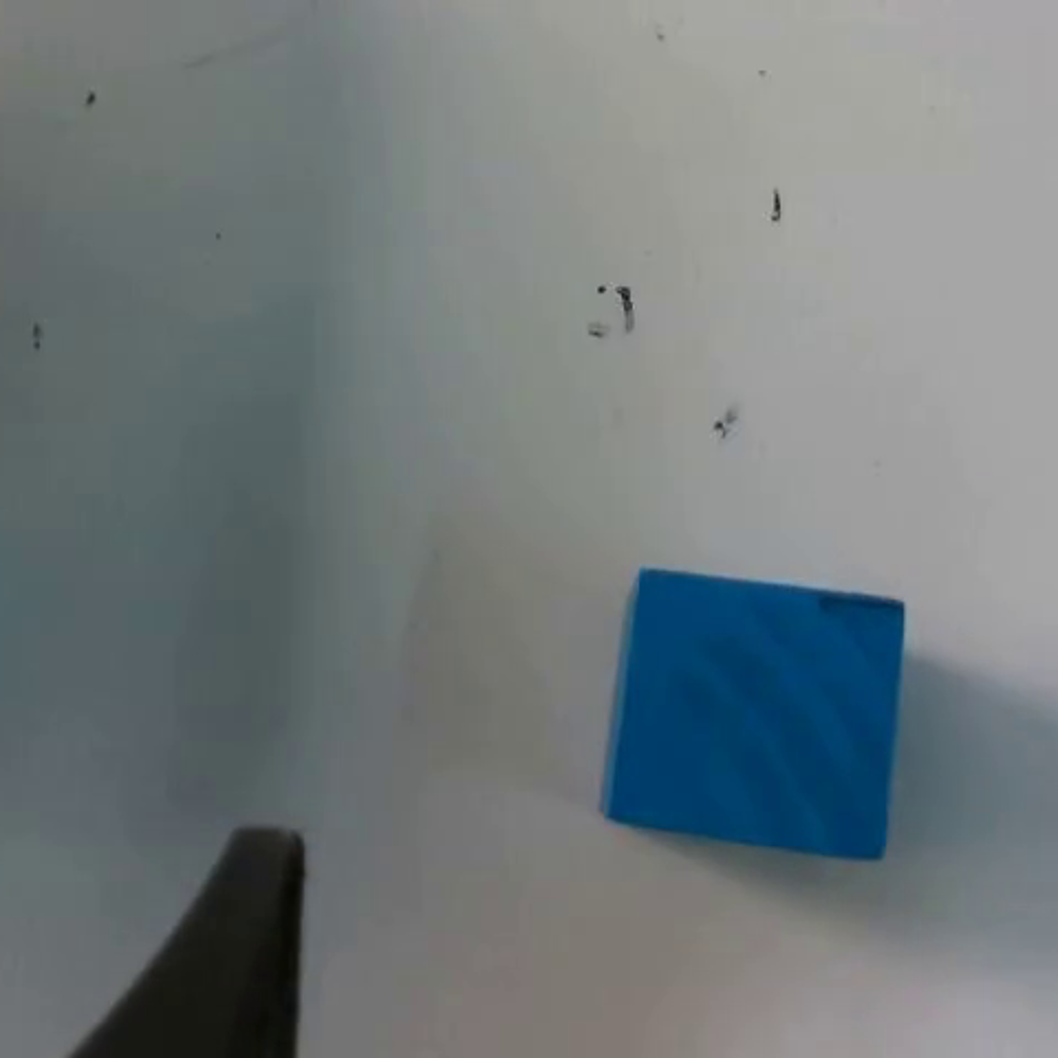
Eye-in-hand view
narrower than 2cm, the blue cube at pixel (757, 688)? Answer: No.
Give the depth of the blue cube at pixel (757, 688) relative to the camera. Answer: Roughly 25cm.
